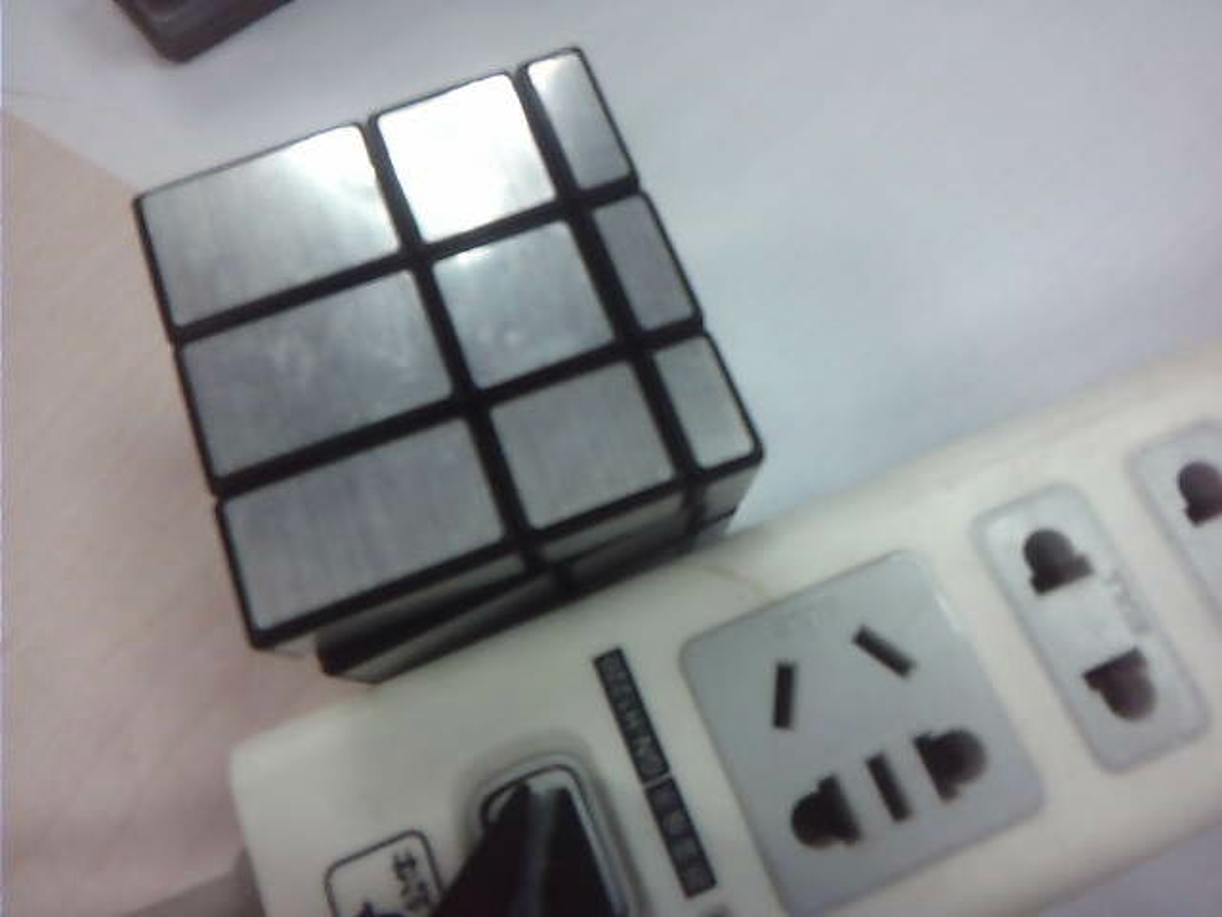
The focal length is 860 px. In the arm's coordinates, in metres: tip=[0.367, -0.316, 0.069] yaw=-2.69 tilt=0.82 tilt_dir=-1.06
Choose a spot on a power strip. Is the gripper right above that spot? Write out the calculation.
Power strip: at (951, 717)
Going straight down, the gripper lands at: (553, 803)
Error right in the image ≈ 0.048 m
Error up in the image ≈ 0.011 m
Image right, in the arm's axes = (cos(yaw), sin(yaw)) = (cos(-2.69), sin(-2.69)) = (-0.900, -0.436)
Image up, in the arm's axes = (-sin(yaw), cos(yaw)) = (0.436, -0.900)
Move = error right · image right + error up · image up = 0.048 · (-0.900, -0.436) + 0.011 · (0.436, -0.900) = (-0.038, -0.031) m
Target = tip + move = (0.367, -0.316) + (-0.038, -0.031) = (0.329, -0.347) m
Distance to move = √((-0.038)² + (-0.031)²) = 0.049 m
Lined up (within 0.02 m)? 0.049 ≥ 0.02, so no
